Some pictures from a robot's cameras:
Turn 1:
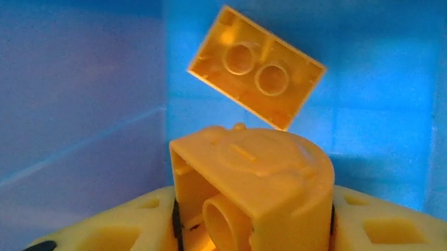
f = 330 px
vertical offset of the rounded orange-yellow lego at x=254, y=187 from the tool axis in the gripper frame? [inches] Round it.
Go 1 inch up.
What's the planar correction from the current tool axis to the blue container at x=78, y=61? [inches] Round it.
Move the gripper 2 inches left and 1 inch up.
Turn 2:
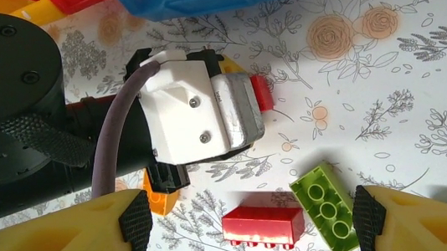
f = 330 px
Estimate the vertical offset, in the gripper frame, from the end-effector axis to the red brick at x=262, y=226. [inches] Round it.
Target offset 6 inches down.
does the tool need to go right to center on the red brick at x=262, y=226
yes
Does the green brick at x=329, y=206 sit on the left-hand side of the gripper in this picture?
no
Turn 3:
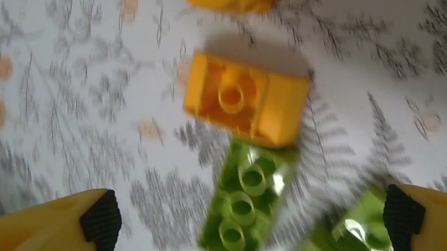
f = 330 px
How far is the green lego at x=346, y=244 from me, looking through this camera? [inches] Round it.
I'd estimate 6 inches.
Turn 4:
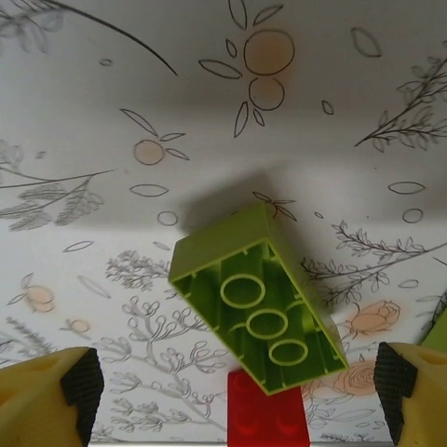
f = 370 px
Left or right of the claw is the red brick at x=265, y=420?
Going by the photo, right.
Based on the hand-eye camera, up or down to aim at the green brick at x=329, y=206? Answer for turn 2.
Down, in the camera frame.
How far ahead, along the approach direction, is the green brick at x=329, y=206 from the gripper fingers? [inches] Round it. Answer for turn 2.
The green brick at x=329, y=206: 5 inches.
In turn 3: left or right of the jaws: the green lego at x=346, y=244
I'm going with right.
